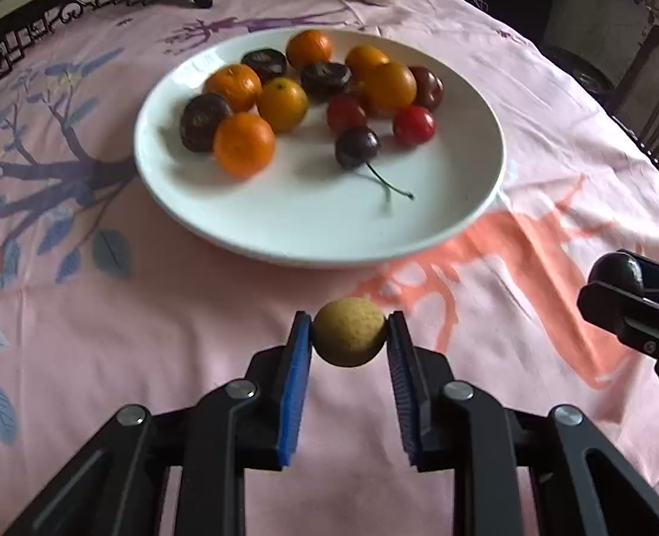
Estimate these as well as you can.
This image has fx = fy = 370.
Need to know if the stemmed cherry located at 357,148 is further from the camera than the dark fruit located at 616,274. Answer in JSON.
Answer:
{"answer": true}
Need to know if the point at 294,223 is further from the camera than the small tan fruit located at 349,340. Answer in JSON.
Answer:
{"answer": true}
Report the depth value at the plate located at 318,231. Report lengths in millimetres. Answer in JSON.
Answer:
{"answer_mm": 205}
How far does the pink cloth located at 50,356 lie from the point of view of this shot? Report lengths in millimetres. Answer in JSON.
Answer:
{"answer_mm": 158}
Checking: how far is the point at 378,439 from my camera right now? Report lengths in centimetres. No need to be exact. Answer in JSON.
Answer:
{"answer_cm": 16}
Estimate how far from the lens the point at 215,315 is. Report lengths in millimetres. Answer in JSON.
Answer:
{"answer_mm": 183}
